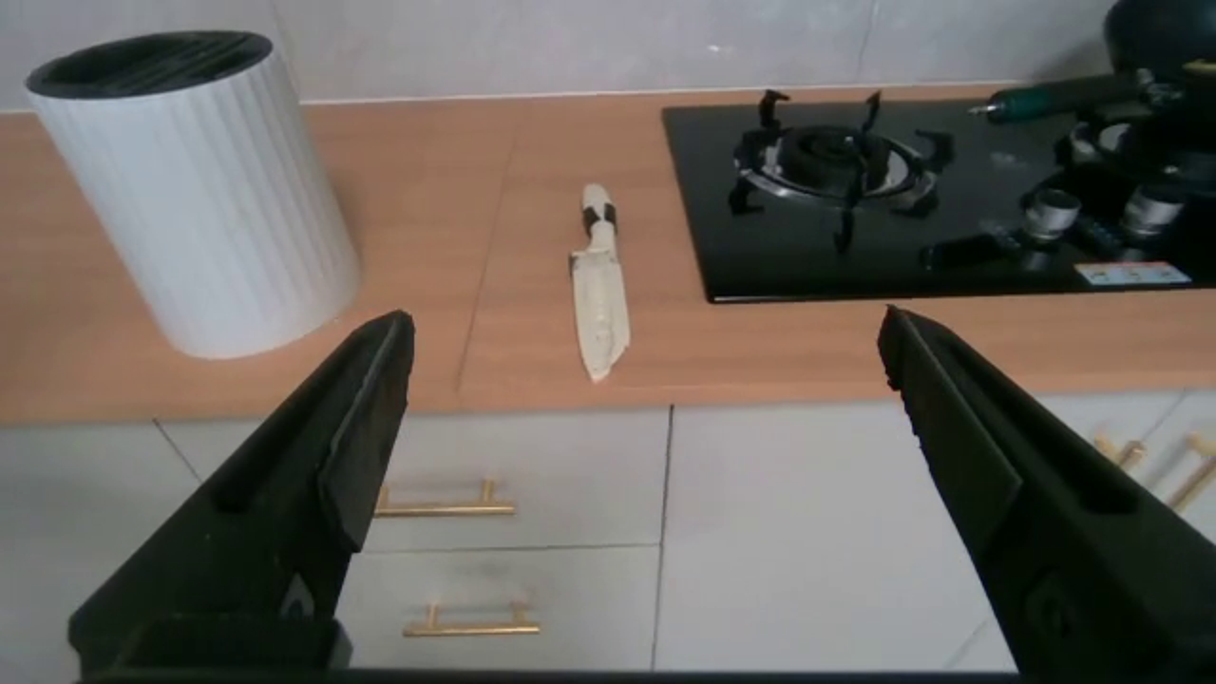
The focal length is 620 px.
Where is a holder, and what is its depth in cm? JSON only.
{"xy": [196, 187], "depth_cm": 37.6}
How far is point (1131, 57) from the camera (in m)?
0.714
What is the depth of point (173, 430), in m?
0.437
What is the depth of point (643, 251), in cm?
55.7
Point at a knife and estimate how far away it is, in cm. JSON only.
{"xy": [597, 303], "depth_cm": 48.1}
